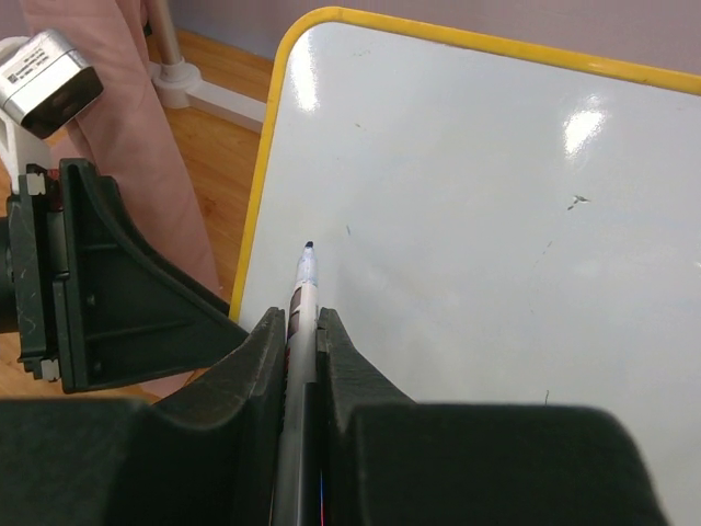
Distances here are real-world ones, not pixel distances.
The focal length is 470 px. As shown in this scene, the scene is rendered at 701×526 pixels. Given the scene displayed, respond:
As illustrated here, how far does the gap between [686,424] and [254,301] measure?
0.194m

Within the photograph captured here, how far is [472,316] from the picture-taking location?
20.8 centimetres

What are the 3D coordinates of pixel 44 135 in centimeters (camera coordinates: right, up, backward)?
(-15.1, 6.3, -22.2)

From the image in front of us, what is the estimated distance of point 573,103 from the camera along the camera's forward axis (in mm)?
179

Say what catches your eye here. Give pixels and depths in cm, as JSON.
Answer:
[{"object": "whiteboard", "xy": [520, 274], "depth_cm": 19.8}, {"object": "marker", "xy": [306, 274], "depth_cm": 17.0}]

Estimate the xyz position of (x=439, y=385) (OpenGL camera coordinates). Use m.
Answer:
(0.041, -0.057, -0.221)

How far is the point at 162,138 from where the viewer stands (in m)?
0.275

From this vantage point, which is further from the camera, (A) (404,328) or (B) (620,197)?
(A) (404,328)

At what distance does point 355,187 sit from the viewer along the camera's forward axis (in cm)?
21.0

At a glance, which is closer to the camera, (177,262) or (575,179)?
(575,179)

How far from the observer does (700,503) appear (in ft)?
0.653

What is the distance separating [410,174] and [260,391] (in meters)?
0.139

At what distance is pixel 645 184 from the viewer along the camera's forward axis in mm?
178

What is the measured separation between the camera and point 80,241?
0.196 metres

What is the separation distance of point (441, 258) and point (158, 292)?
130 mm

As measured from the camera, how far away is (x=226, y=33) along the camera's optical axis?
0.635 meters

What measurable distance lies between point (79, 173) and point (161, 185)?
91 mm

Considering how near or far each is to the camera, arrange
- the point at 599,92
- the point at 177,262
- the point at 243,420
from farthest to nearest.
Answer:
the point at 177,262 → the point at 599,92 → the point at 243,420
